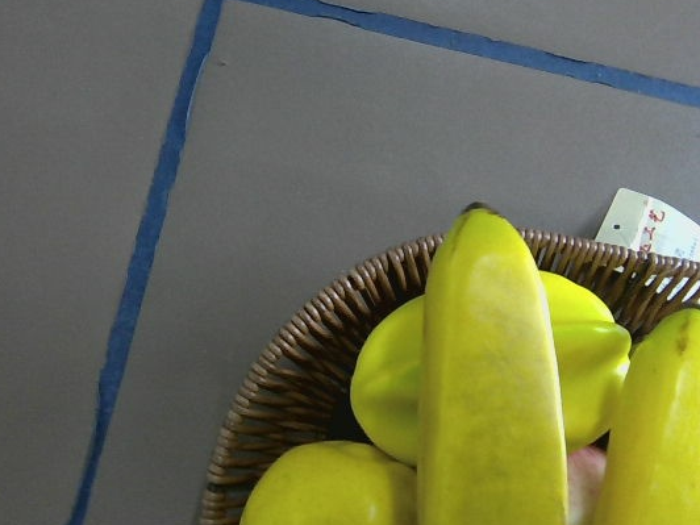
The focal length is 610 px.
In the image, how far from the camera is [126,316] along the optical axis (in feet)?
0.885

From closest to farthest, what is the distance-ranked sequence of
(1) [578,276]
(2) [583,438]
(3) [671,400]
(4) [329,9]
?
(3) [671,400] → (2) [583,438] → (1) [578,276] → (4) [329,9]

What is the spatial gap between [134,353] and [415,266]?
130 mm

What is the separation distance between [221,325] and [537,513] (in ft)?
0.527

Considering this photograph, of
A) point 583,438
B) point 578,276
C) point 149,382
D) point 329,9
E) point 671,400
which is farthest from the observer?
point 329,9

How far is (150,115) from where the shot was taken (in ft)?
0.914

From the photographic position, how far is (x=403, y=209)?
282 millimetres

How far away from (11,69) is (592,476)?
29.5 cm

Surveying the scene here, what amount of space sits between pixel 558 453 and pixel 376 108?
18.0 centimetres

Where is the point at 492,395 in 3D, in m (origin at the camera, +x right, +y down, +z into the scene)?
(0.038, 0.036, 0.164)

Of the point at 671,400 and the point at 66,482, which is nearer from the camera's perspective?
the point at 671,400

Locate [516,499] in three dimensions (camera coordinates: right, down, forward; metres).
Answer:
(0.042, 0.060, 0.156)

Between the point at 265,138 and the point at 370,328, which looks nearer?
the point at 370,328

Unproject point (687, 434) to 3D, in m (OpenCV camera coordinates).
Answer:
(0.097, 0.050, 0.176)

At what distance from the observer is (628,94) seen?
294 millimetres

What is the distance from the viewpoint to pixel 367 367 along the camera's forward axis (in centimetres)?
22.3

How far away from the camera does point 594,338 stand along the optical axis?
20.8 cm

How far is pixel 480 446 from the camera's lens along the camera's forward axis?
161 mm

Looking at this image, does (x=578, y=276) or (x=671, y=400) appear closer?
(x=671, y=400)

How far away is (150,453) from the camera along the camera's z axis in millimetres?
265

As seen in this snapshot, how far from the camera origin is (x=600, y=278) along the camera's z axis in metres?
0.246

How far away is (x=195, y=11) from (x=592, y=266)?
0.694 ft

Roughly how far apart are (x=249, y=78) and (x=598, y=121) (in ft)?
0.548
